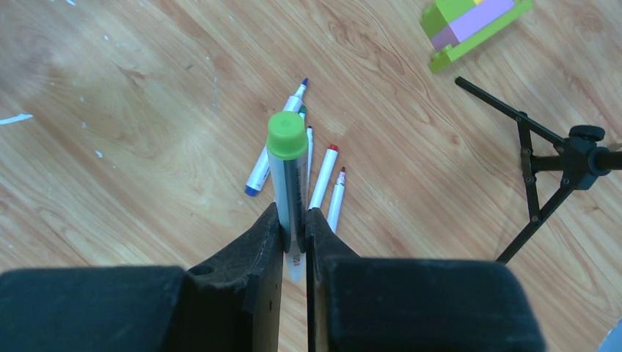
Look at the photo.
1. Depth to the green cap at (x=286, y=143), please.
It's 8.6 centimetres away.
2. Quick check: how far is the green cap at (x=286, y=143) from the white pen at (x=339, y=186)?
About 19.5 centimetres, straight-line.
3. Do you know how wide the green cap at (x=286, y=143) is?
Best guess: 1.0 centimetres.
